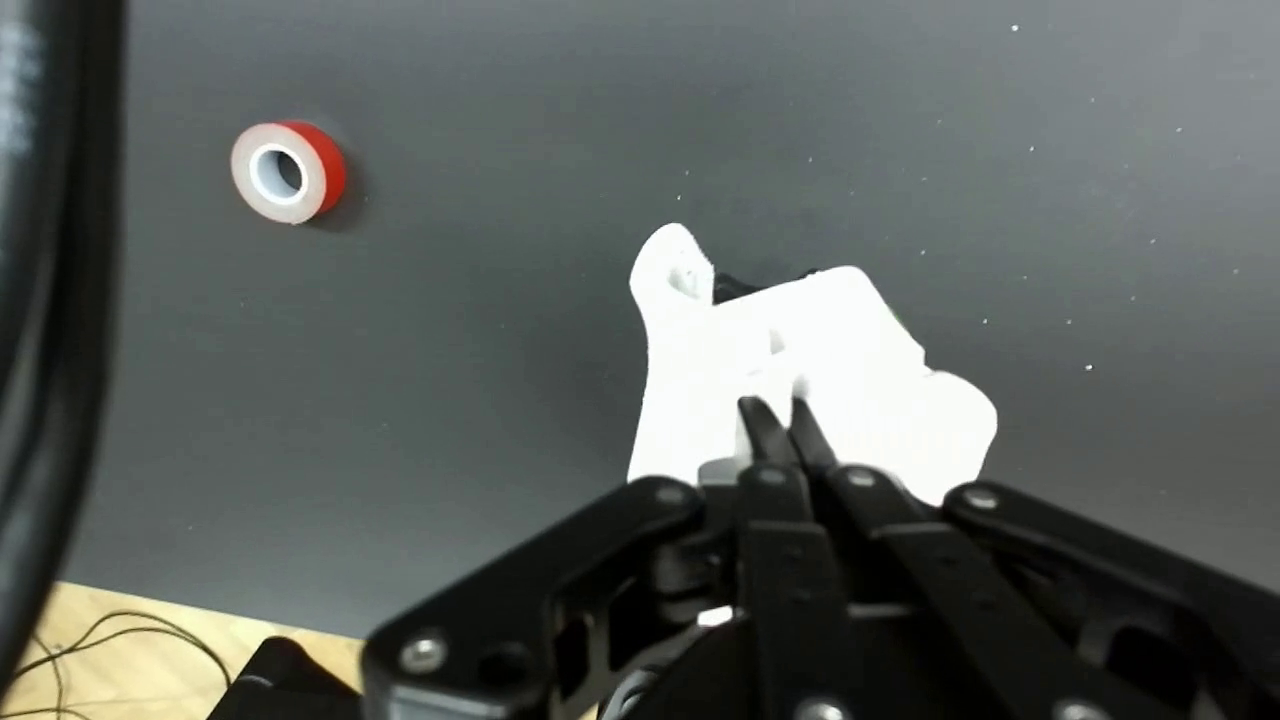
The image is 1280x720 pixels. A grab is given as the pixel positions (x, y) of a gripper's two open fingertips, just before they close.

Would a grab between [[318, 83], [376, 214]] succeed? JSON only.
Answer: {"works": false, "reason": "slips"}

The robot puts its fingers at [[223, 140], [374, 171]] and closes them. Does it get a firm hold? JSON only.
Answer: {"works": true}

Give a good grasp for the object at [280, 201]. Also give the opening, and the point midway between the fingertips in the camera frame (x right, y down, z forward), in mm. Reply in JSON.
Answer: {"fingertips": [[267, 101], [329, 229]], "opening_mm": 73, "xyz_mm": [-193, -110, 411]}

